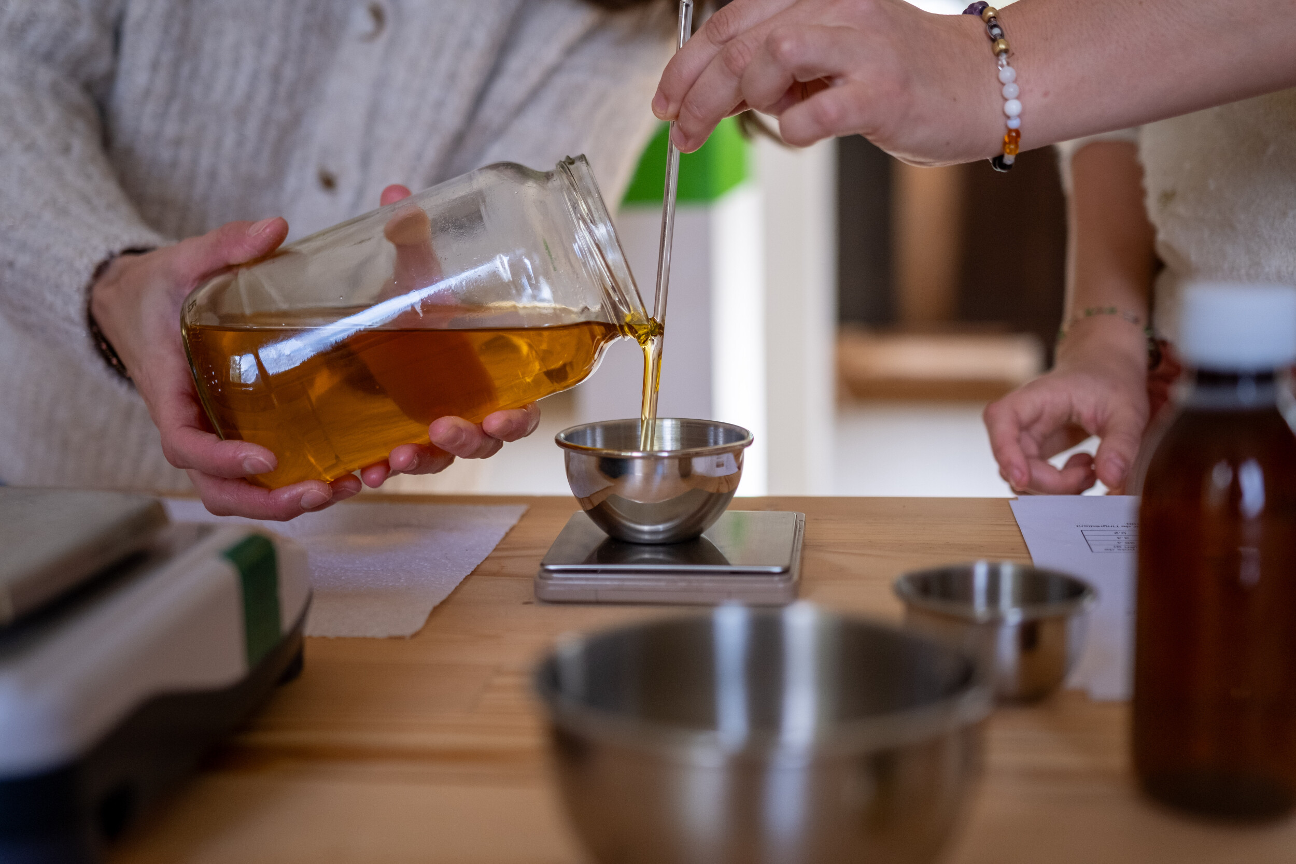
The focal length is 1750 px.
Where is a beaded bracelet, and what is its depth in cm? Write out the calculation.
Position in the image: (94, 324)
Edges: (108, 367), (112, 254)
Size in pixels = √((112 - 108)² + (367 - 254)²) = 113 px
Actual size ≈ 5.5 cm
Depth = focal length · actual size / size in pixels = 1750 · 5.5 / 113 = 85.2 cm
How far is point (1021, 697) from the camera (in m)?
0.587
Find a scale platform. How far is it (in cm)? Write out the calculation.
Position in the image: (678, 567)
Edges: (535, 575), (800, 554)
Size in pixels = √((800 - 535)² + (575 - 554)²) = 266 px
Actual size ≈ 10.5 cm
Depth = focal length · actual size / size in pixels = 1750 · 10.5 / 266 = 69.1 cm
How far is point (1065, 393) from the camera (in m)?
0.860
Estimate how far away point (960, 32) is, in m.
0.718
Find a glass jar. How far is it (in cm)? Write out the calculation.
Position in the image: (411, 319)
Edges: (201, 397), (617, 245)
Size in pixels = √((617 - 201)² + (397 - 245)²) = 443 px
Actual size ≈ 18.4 cm
Depth = focal length · actual size / size in pixels = 1750 · 18.4 / 443 = 72.7 cm
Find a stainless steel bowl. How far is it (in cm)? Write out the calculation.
Position in the image: (653, 477)
Edges: (568, 477), (742, 474)
Size in pixels = √((742 - 568)² + (477 - 474)²) = 174 px
Actual size ≈ 7.1 cm
Depth = focal length · actual size / size in pixels = 1750 · 7.1 / 174 = 71.4 cm
